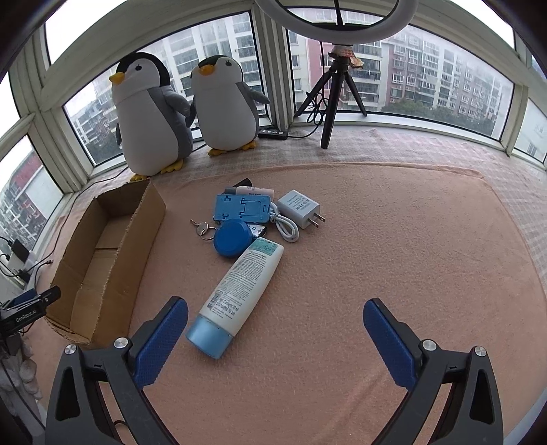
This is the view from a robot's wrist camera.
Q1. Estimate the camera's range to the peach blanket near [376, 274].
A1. 8.6 inches

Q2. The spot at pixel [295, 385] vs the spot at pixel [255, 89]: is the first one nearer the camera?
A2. Yep

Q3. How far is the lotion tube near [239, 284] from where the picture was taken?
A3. 8.0 inches

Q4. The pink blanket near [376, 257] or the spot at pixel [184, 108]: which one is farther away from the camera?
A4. The spot at pixel [184, 108]

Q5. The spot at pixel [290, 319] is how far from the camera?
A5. 8.0 inches

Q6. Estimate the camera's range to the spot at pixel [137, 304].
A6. 9.0 inches

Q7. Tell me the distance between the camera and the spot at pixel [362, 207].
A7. 11.0 inches

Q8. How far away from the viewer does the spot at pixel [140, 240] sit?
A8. 9.8 inches

